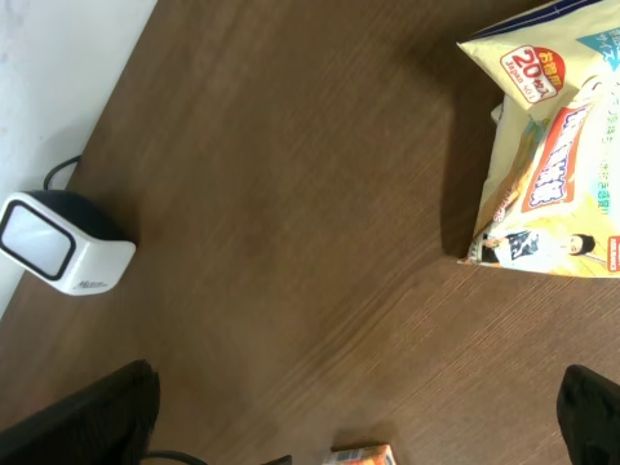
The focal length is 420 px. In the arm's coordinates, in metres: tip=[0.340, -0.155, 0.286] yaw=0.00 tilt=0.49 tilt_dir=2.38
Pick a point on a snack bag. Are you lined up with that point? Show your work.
Snack bag: at (571, 57)
Where the gripper would land: (474, 246)
Offset right in the picture: about 0.058 m
Offset up in the picture: about 0.121 m
Picture right, in the arm's axes = (cos(yaw), sin(yaw)) = (cos(0.00), sin(0.00)) = (1.000, 0.000)
Picture up, in the arm's axes = (-sin(yaw), cos(yaw)) = (0.000, 1.000)
Move = offset right * picture right + offset up * picture up = 0.058 * (1.000, 0.000) + 0.121 * (0.000, 1.000) = (0.058, 0.121) m
New position = tip + move = (0.340, -0.155) + (0.058, 0.121) = (0.398, -0.034) m
Length of the move = sqrt(0.058^2 + 0.121^2) = 0.134 m
Lined up (within 0.02 m)? 0.134 >= 0.02, so no
